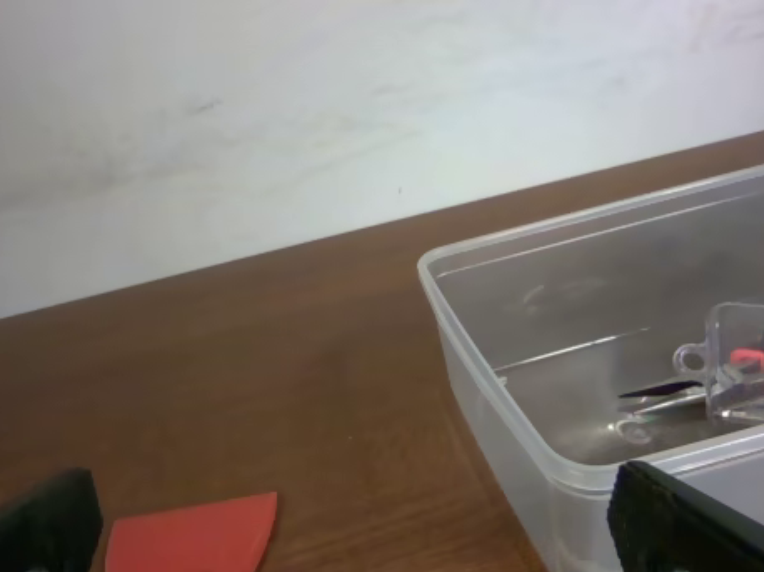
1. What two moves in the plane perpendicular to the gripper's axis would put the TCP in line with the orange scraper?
Left: 8.4cm; down: 17.1cm
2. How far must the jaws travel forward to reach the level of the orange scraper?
About 13.3cm
